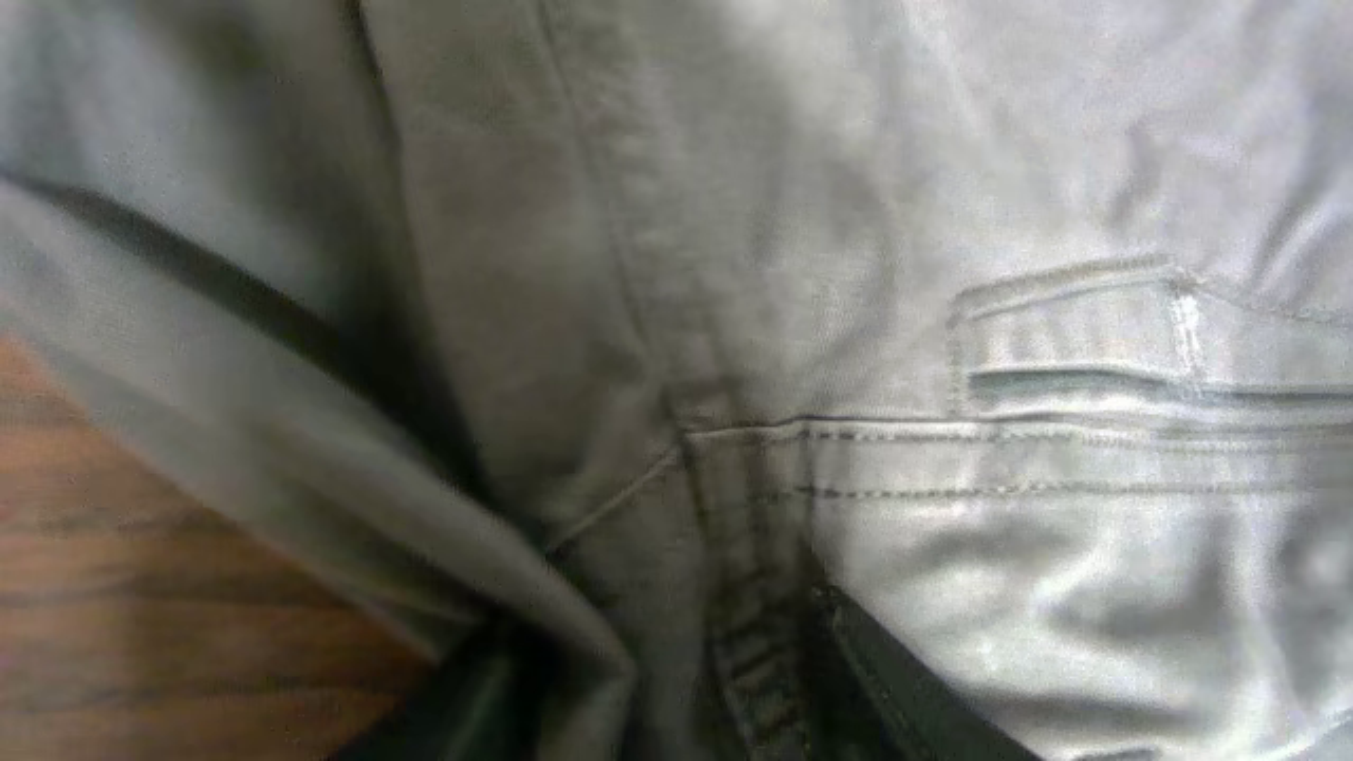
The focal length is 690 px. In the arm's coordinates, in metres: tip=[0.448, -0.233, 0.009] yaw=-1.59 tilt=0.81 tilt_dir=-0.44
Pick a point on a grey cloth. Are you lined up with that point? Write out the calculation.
Grey cloth: pixel (603, 303)
Where the gripper would land, going straight down: (671, 623)
Gap right in the image ≈ -0.013 m
Gap up in the image ≈ 0.044 m
Image right, in the arm's axes = (cos(yaw), sin(yaw)) = (cos(-1.59), sin(-1.59)) = (-0.019, -1.000)
Image up, in the arm's axes = (-sin(yaw), cos(yaw)) = (1.000, -0.019)
Move = gap right · image right + gap up · image up = -0.013 · (-0.019, -1.000) + 0.044 · (1.000, -0.019) = (0.044, 0.012) m
Goal = tip + move = (0.448, -0.233) + (0.044, 0.012) = (0.492, -0.221) m
Distance to move = √(0.044² + 0.012²) = 0.046 m
Lined up (within 0.02 m)? 0.046 ≥ 0.02, so no
